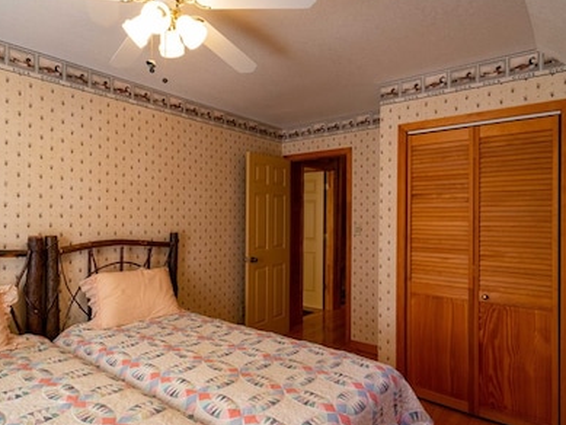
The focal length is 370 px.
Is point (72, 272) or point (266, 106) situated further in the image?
point (266, 106)

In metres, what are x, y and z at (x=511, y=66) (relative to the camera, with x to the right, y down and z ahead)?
(1.50, -0.97, 2.54)

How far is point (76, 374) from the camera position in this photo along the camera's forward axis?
1.67 meters

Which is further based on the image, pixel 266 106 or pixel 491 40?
pixel 266 106

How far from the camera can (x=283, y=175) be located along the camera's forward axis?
13.6 ft

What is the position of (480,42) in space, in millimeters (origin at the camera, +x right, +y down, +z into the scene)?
(1188, -1034, 2305)

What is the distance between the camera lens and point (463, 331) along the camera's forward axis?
2.76 m

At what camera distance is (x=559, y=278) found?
2.44 meters

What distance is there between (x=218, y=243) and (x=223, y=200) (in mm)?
434

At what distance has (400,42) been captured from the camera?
2.26 m

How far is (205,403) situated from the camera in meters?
1.48

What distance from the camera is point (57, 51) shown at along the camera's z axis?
230 centimetres

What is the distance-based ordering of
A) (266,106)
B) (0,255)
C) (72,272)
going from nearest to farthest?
(0,255)
(72,272)
(266,106)

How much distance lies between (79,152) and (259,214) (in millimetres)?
1838

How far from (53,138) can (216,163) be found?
148 cm

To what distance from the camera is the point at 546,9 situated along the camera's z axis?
70.1 inches

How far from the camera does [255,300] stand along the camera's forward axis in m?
3.81

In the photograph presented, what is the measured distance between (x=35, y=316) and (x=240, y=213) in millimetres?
2092

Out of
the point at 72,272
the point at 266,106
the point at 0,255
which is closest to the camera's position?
the point at 0,255

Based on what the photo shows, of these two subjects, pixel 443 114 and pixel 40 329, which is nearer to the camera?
pixel 40 329

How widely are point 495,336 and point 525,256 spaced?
0.58m

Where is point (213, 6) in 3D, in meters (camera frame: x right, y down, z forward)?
(-0.28, -0.82, 1.44)

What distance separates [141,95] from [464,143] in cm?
249
